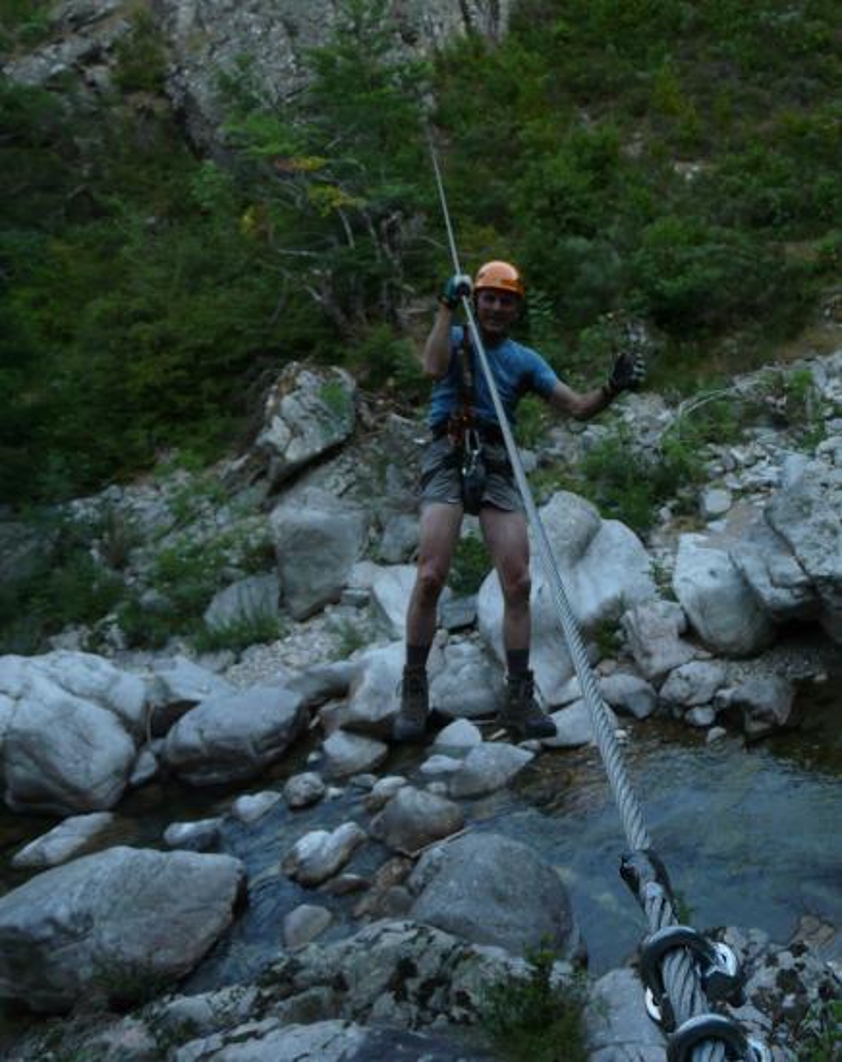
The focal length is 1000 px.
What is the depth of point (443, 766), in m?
5.820
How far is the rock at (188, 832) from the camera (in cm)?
574.2
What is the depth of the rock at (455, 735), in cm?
610.2
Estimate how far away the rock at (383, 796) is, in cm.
565.2
